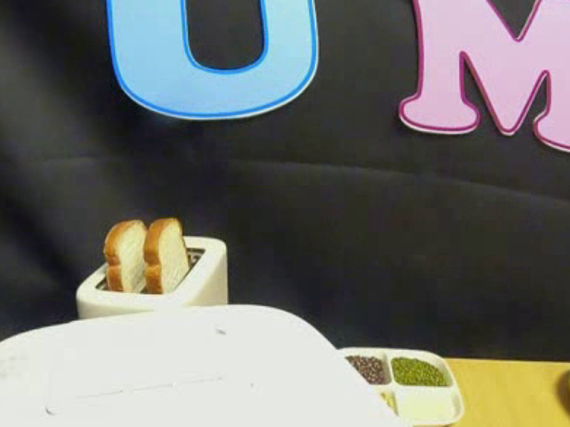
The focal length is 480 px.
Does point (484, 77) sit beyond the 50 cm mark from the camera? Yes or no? Yes.
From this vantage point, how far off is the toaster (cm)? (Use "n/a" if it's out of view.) ~45.3 cm.
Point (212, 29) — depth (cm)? ~59.6 cm.
